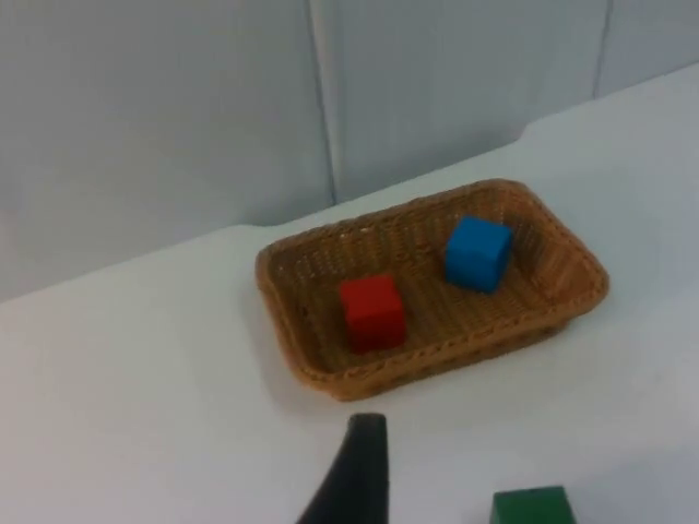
In terms of real-world dimensions, which object is larger, the basket at x=554, y=281 or the blue cube at x=478, y=246? the basket
Do you think the red cube at x=375, y=317 is narrow enough for the gripper fingers if they open to 2.3 centimeters? nope
Is the red cube at x=375, y=317 positioned on the right or on the left of the green cube at x=542, y=504, as seen in the image? left
Which direction, right or left, would a robot push the basket at x=554, y=281 to get it to the red cube at x=375, y=317? left
Compared to the red cube at x=375, y=317, which way vertically is the green cube at x=542, y=504 in the image, down or up? down
Would the blue cube at x=478, y=246 need to be nudged right or left to be horizontally centred in the image? left
In this photo, which way must the blue cube at x=478, y=246 travel vertically to reach the green cube at x=542, y=504: up or down? down
